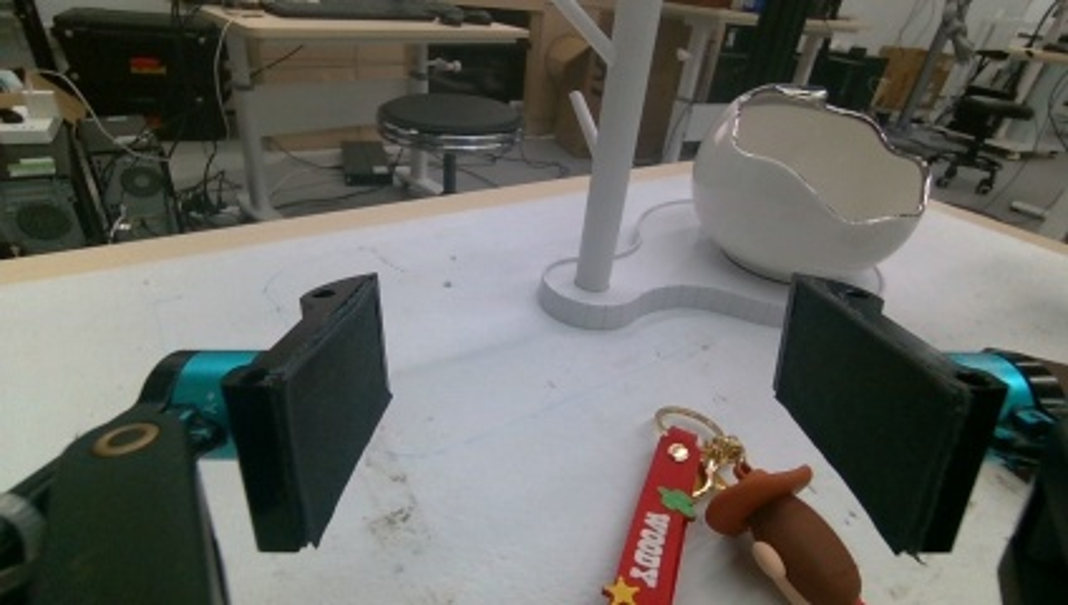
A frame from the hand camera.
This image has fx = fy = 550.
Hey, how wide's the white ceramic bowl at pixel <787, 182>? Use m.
0.123 m
